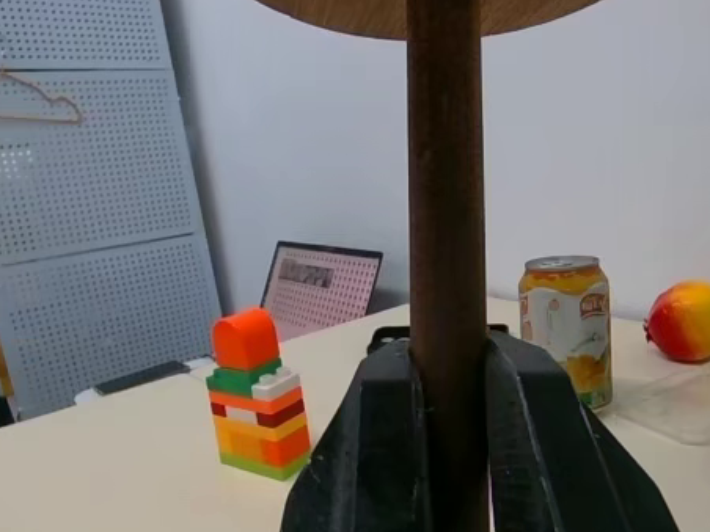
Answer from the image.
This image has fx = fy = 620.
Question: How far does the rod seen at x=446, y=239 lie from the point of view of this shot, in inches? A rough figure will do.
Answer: The camera is 4 in from the rod seen at x=446, y=239.

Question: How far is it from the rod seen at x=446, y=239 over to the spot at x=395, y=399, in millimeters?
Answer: Close to 27 mm.

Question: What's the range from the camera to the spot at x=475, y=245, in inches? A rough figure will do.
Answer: 4 in from the camera.

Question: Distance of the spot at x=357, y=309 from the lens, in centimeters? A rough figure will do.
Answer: Roughly 94 cm.

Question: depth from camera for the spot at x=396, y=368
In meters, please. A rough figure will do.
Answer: 0.08 m.

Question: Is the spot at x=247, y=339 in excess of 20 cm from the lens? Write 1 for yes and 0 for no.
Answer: 1

